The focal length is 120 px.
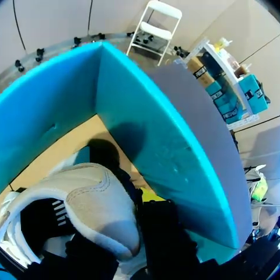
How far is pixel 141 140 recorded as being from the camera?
12.4cm

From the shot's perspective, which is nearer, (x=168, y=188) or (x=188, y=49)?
(x=168, y=188)

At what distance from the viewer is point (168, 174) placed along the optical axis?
12.0 cm

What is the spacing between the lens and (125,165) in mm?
192

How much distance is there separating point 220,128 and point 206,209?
0.30m

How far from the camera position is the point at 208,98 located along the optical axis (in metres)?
0.33

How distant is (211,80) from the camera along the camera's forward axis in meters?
0.87

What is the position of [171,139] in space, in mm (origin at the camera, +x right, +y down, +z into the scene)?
(22, 0, 86)

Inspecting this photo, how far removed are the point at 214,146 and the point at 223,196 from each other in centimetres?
24.5

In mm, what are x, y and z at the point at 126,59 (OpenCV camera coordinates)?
(-9, -57, 73)

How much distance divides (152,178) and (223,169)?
24.8cm

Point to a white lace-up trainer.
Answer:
(95,205)

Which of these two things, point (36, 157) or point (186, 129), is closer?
point (186, 129)

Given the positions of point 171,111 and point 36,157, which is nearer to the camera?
point 171,111

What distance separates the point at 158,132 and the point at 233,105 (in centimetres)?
119.0

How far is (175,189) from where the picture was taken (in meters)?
0.13

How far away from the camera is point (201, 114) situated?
29.1cm

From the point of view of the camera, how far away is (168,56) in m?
1.57
